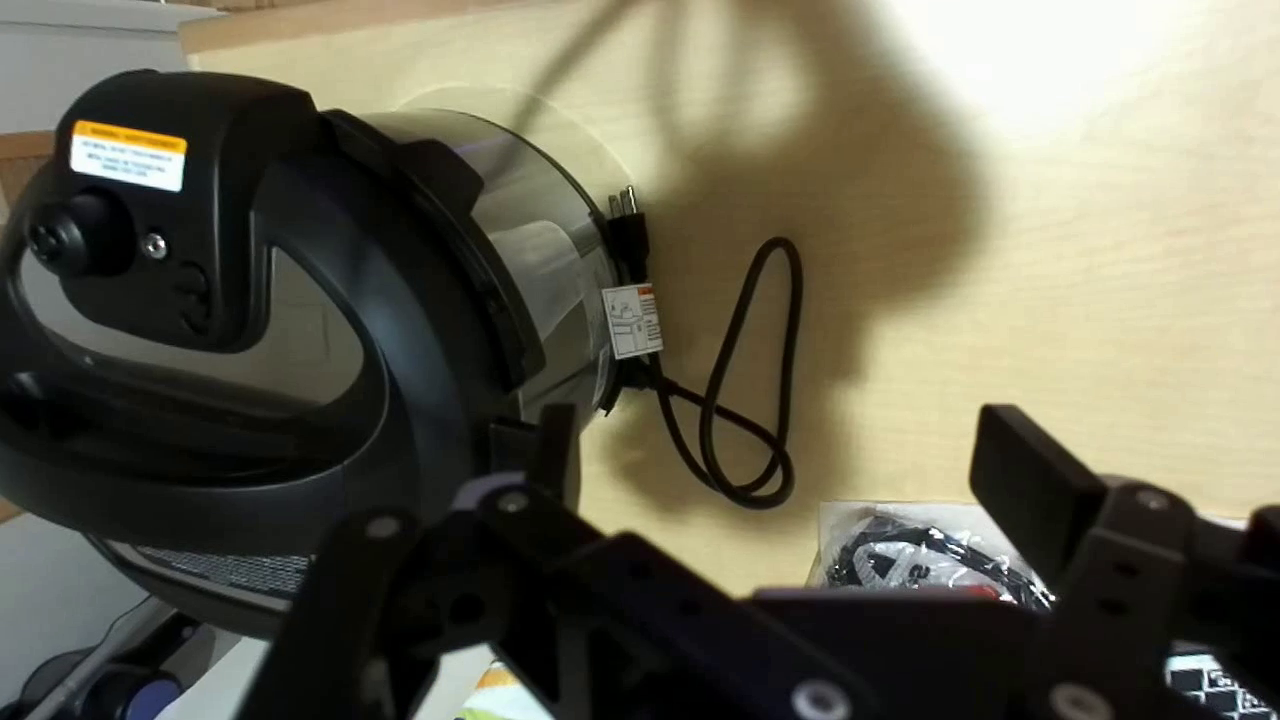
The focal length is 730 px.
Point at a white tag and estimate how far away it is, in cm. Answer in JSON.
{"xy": [628, 301], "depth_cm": 47.3}
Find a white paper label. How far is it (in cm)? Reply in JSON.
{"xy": [131, 156], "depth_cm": 27.3}
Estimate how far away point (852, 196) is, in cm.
47.6
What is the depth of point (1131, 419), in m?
0.47
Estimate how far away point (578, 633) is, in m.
0.10
